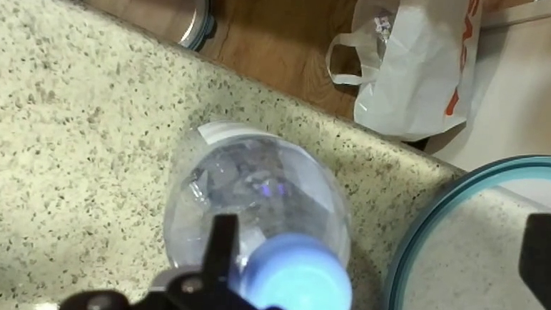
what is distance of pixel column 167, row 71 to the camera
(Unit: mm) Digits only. 377
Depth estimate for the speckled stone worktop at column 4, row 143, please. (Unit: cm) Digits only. 36.2
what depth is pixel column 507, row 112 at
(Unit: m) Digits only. 0.970
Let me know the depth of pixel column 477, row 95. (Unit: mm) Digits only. 1093
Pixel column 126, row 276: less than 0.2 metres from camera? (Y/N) N
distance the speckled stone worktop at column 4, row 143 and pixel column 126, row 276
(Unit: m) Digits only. 0.125
